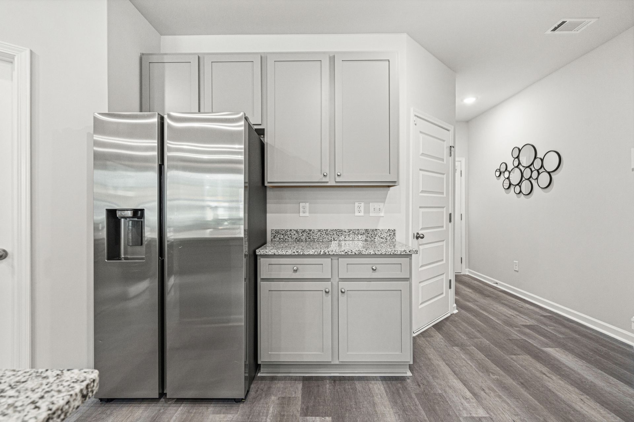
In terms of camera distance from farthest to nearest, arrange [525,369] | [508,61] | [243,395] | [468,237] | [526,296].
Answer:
[468,237], [526,296], [508,61], [525,369], [243,395]

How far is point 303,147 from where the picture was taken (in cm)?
249

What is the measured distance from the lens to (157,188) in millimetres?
1878

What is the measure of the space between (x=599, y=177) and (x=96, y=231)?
14.1 ft

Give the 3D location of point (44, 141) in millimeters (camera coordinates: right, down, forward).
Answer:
(-1764, -453, 2000)

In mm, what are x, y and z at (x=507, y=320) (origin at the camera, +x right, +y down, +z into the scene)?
(2000, 1155, 3248)

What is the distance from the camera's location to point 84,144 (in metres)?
2.06

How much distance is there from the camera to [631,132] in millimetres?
2734

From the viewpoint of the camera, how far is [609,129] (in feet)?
9.62

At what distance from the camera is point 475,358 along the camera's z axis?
244 cm

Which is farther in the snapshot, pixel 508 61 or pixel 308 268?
pixel 508 61

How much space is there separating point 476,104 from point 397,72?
9.32 feet

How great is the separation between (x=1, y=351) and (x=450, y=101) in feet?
14.3

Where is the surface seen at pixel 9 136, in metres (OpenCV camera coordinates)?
(-1.91, -0.47, 1.92)

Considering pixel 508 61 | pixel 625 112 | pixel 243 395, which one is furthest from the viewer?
pixel 508 61

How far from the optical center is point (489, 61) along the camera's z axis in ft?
11.0

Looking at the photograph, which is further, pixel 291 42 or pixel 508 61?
pixel 508 61

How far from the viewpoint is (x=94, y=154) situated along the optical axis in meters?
1.89

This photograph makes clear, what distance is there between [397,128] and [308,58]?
0.90 metres

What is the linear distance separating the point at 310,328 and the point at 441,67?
3.06m

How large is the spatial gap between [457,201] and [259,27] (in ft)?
14.0

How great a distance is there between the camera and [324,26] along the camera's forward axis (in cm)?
270

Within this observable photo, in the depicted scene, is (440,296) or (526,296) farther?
(526,296)
